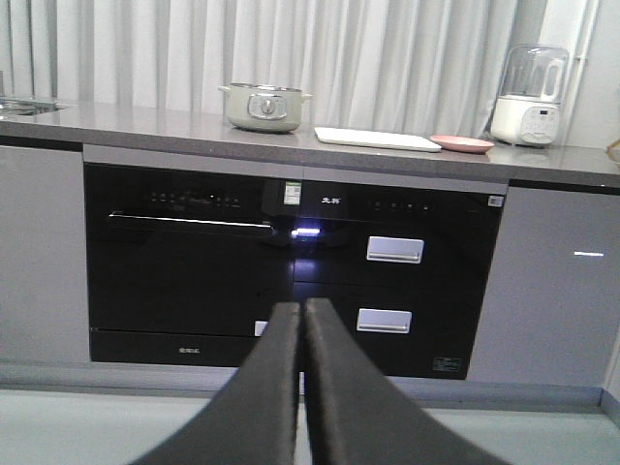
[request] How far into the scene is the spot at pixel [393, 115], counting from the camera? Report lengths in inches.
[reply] It's about 75.7 inches away.
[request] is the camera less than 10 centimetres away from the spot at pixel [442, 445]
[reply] Yep.
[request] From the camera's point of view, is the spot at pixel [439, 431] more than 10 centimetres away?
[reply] Nope.
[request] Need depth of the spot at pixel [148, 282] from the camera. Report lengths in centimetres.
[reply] It's 140.0 centimetres away.
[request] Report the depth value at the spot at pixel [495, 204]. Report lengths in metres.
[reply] Roughly 1.389 metres from the viewpoint.
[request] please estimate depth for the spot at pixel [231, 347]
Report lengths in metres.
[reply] It's 1.483 metres away.
